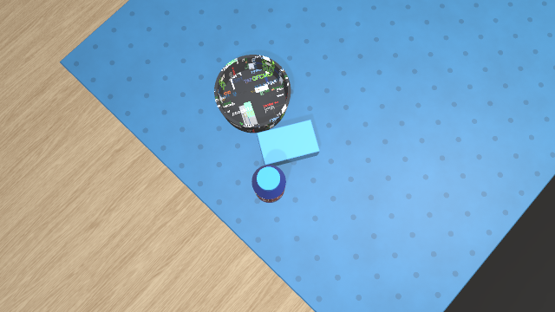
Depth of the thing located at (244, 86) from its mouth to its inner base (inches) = 1.5
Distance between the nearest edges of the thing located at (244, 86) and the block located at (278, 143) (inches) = 0.2
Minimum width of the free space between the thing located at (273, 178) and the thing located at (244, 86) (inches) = 2.4
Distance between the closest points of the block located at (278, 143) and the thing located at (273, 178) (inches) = 0.3
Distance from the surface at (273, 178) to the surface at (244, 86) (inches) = 7.7
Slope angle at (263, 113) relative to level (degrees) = 0
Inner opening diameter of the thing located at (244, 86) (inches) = 4.2
